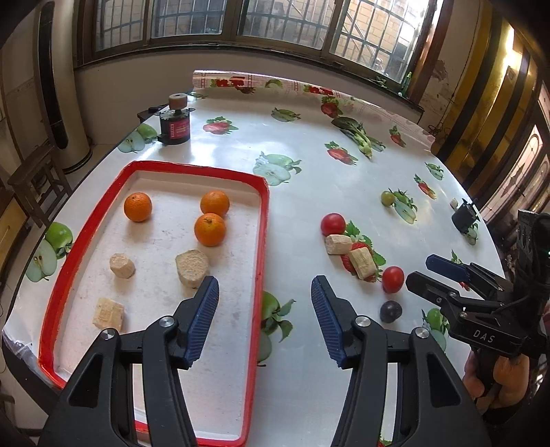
**With x counting up from the image's left edge, would assigning the beige chunk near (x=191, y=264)'s x to the tomato near (x=392, y=276) by mistake give an x that is too large or too small?**
too small

**Were the wrist camera rolled upside down about its lens axis, would the tomato near (x=392, y=276) show up to the right or left of the beige chunk?**
left

